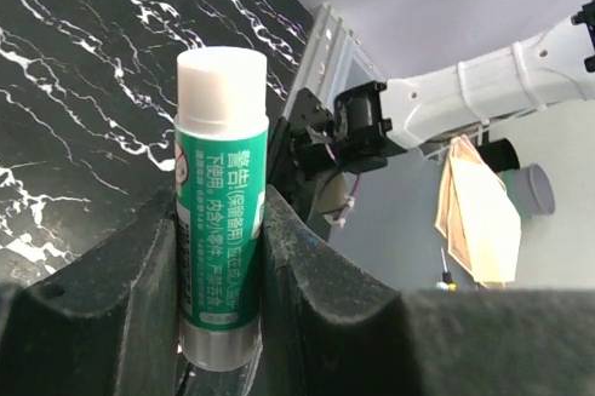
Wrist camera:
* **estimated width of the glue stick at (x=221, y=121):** 1.8 centimeters
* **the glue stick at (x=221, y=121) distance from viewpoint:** 10.0 centimeters
